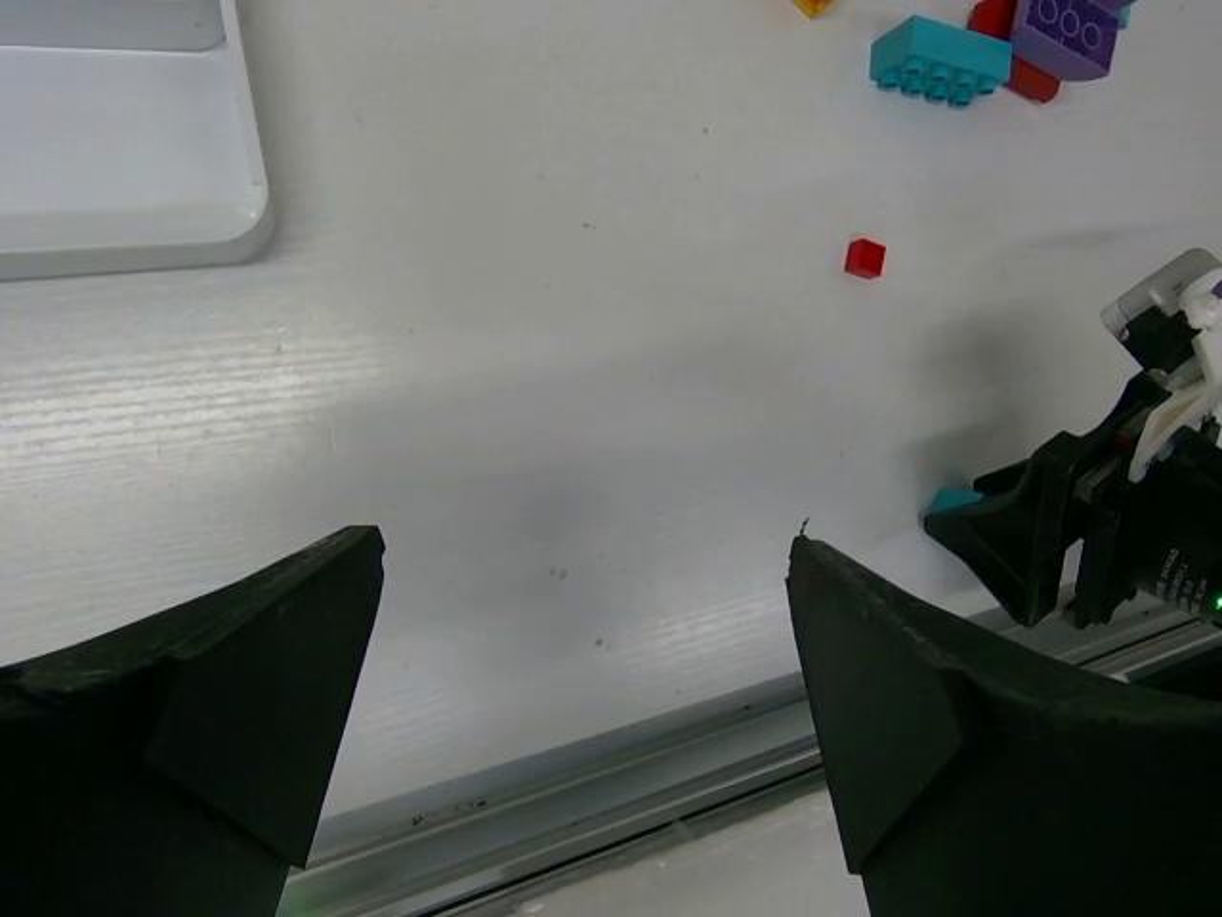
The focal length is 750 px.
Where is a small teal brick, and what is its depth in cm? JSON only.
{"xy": [930, 58], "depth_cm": 36.5}
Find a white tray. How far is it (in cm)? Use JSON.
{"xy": [128, 144], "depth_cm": 27.7}
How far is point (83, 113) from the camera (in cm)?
27.2
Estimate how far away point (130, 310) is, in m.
0.283
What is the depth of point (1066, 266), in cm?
44.4
